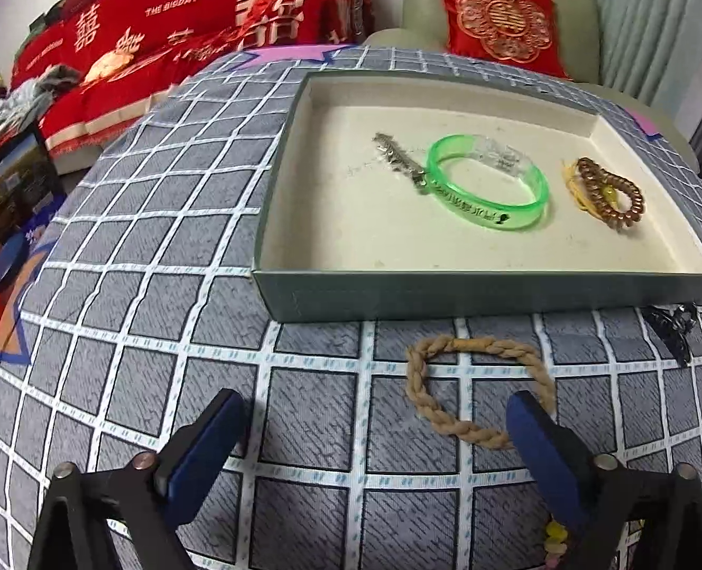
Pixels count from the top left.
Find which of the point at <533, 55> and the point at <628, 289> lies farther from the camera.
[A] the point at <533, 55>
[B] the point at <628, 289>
A
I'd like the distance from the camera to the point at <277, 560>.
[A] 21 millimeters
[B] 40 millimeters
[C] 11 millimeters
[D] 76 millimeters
D
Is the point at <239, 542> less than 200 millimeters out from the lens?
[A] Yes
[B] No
A
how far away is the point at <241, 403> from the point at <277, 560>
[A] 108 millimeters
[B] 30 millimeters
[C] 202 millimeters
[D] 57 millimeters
D
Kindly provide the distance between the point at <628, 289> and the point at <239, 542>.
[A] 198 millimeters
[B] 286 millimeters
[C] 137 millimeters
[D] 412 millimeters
A
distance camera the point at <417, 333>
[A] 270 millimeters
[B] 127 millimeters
B
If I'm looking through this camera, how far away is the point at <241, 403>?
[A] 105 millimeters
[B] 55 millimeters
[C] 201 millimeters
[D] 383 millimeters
A
